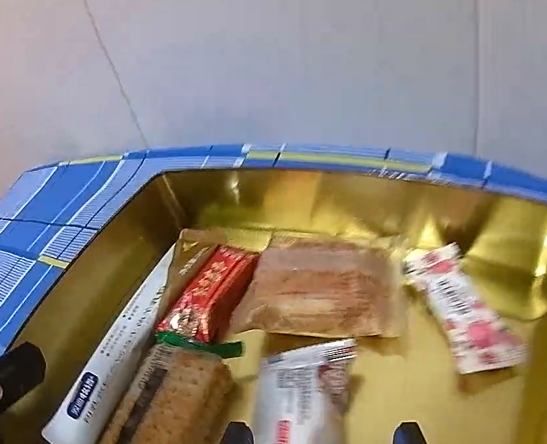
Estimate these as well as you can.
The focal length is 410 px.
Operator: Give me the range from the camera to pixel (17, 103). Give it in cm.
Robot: Maybe 56.8 cm.
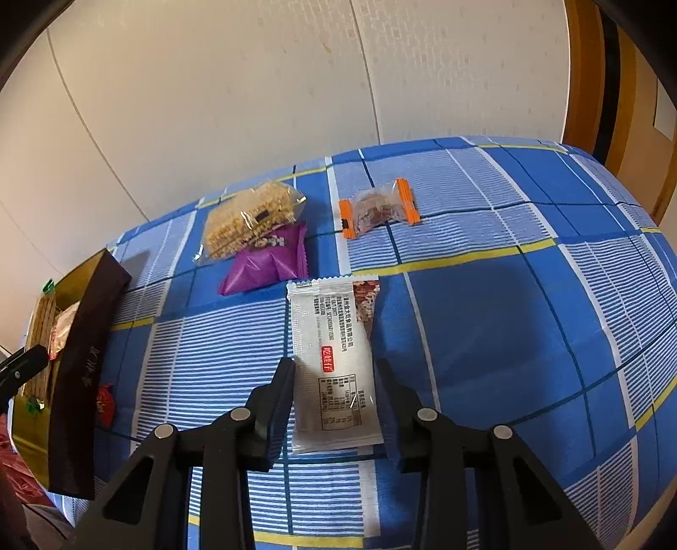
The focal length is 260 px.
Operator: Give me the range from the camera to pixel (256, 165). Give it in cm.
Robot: Maybe 31.4 cm.
